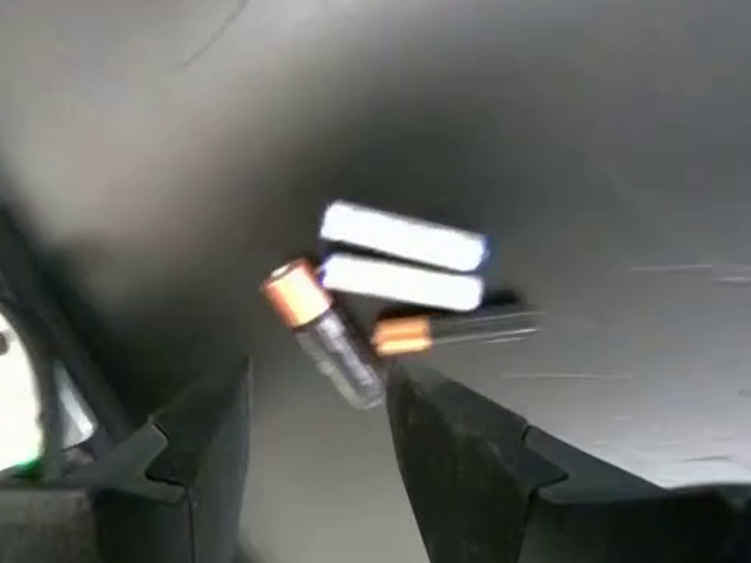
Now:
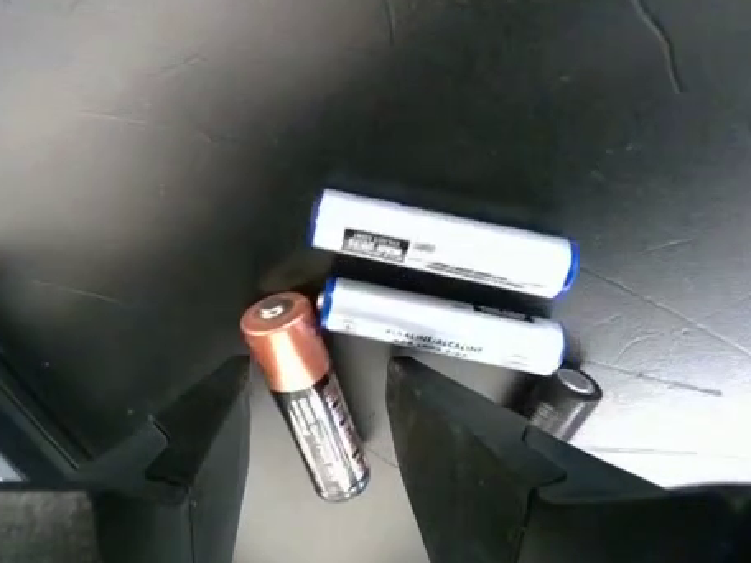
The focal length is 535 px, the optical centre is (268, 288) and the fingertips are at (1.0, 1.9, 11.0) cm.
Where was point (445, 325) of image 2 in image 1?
[404, 282]
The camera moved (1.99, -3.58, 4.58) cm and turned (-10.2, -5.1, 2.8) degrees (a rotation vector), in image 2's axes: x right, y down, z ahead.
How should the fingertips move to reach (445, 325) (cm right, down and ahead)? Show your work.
Same point in image 1: (404, 282)
Lens distortion: small
With the camera's turn undone = (404, 282) rotated by (10.2, 5.1, -2.8) degrees = (456, 176)
Parallax in y = 176 - 325 = -149 px
Pixels from centre = 176 - 288 = -112 px
Depth = (focal length * move down - pixels from centre * move ahead) / parallax = (535 * (-3.58) - (-112) * 4.58) / (-149) = (-1915.3 - (-512.96)) / (-149) = -1402.34 / (-149) = 9.4 cm
Right of the camera = (x - centre x) * depth / focal length = (445 - 268) * 9.4 / 535 = 3.1 cm
Down from the camera = (y - centre y) * depth / focal length = (325 - 288) * 9.4 / 535 = 0.7 cm
From the fingertips = (right, down, depth) - fingertips = (3.1, 0.7, 9.4) - (1.0, 1.9, 11.0) = (2.1, -1.2, -1.6) cm
Between the fingers? maybe
